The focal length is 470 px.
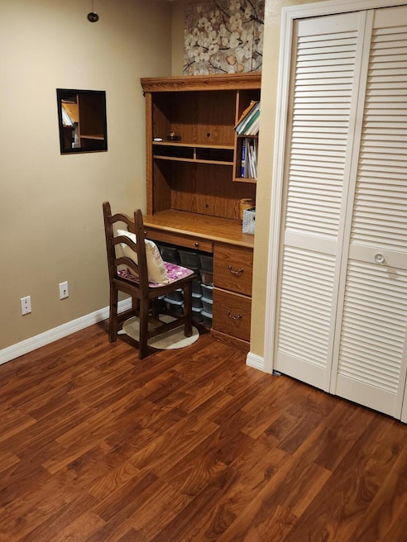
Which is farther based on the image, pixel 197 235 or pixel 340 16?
pixel 197 235

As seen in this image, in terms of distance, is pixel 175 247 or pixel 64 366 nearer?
pixel 64 366

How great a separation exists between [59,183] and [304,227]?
1.62 m

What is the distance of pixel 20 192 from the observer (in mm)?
2847

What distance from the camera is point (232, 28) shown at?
3264 mm

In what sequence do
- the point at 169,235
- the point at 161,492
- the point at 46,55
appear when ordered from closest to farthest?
the point at 161,492
the point at 46,55
the point at 169,235

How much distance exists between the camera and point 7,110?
266 centimetres

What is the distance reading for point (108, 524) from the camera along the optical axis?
1.90 meters

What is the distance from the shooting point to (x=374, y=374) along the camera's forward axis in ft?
8.36

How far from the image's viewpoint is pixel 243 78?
2933 millimetres

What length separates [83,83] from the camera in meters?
3.06

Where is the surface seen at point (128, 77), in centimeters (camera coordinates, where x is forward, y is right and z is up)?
(337, -55, 143)

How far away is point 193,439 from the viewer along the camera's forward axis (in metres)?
2.37

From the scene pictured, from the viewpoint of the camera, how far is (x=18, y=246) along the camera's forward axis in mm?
2915

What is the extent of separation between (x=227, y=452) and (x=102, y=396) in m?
0.80

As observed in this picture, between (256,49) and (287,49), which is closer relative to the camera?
(287,49)

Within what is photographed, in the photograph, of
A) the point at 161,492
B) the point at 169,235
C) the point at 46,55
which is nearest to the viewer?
the point at 161,492

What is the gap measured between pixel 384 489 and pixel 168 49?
3.31 meters

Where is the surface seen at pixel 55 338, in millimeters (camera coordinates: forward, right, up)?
(3282, -1046, -473)

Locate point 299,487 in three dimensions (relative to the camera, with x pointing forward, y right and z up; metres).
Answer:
(2.11, 0.42, -0.94)

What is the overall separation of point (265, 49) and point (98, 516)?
7.84 ft

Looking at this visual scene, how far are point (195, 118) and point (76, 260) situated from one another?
1437 millimetres

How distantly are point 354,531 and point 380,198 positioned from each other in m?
1.46
